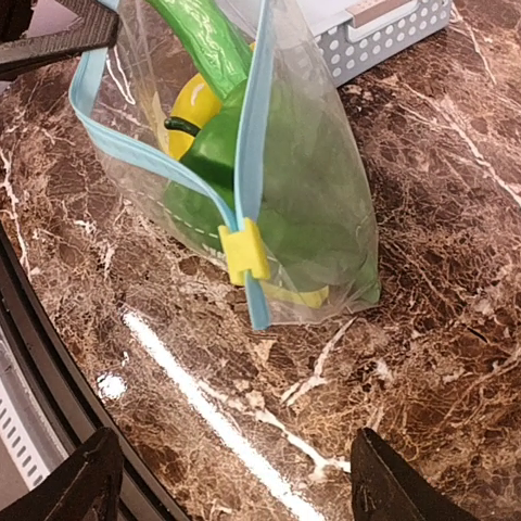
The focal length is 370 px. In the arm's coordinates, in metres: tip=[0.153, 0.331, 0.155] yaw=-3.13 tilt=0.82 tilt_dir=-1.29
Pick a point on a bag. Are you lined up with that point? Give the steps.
Bag: pixel (253, 179)
Going straight down, the gripper lands at: (300, 412)
Offset right in the picture: about 0.011 m (measured in the arm's xy plane; from this camera angle, the point appears left of the landing spot)
Offset up in the picture: about 0.070 m
Picture right, in the arm's axes = (cos(yaw), sin(yaw)) = (cos(-3.13), sin(-3.13)) = (-1.000, -0.012)
Picture up, in the arm's axes = (-sin(yaw), cos(yaw)) = (0.012, -1.000)
Move = offset right * picture right + offset up * picture up = 0.011 * (-1.000, -0.012) + 0.070 * (0.012, -1.000) = (-0.010, -0.070) m
Target = tip + move = (0.153, 0.331) + (-0.010, -0.070) = (0.143, 0.261) m
Distance to move = sqrt((-0.010)^2 + (-0.070)^2) = 0.071 m
Lined up (within 0.02 m)? 0.071 >= 0.02, so no
